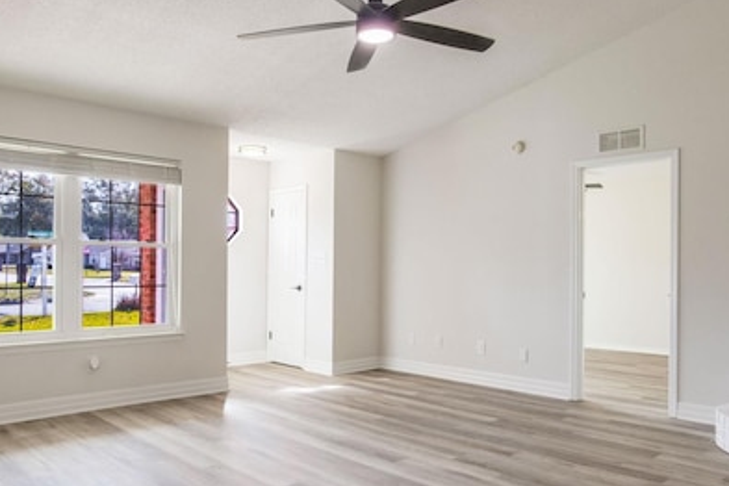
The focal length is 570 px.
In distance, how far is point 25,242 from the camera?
4.54 m

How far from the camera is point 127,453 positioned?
3.56 metres

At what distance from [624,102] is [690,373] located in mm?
2314

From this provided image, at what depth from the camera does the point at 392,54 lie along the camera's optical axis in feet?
15.4

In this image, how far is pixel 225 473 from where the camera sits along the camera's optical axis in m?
3.21

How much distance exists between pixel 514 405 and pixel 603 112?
2.68m

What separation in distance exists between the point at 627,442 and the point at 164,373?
3.88 m

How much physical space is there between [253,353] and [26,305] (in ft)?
10.2

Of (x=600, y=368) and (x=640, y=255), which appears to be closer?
(x=600, y=368)

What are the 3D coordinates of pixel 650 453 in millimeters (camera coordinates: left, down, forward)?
(-1858, 1378, 3688)

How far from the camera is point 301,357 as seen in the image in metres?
6.87

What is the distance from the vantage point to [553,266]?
536 centimetres

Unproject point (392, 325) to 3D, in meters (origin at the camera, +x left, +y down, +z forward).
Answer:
(-0.33, 1.00, 6.84)

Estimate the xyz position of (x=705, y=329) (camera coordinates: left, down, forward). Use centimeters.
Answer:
(-266, 68, 449)

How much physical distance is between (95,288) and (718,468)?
484 cm

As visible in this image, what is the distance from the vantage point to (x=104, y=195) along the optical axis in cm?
504

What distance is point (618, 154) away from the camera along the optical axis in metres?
5.04

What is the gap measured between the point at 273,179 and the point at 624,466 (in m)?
5.38

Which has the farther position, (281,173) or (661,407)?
(281,173)

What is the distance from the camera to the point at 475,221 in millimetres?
6043

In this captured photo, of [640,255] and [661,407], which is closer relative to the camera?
[661,407]

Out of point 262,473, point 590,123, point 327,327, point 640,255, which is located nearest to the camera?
point 262,473

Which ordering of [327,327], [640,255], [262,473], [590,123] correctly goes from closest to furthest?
[262,473] < [590,123] < [327,327] < [640,255]
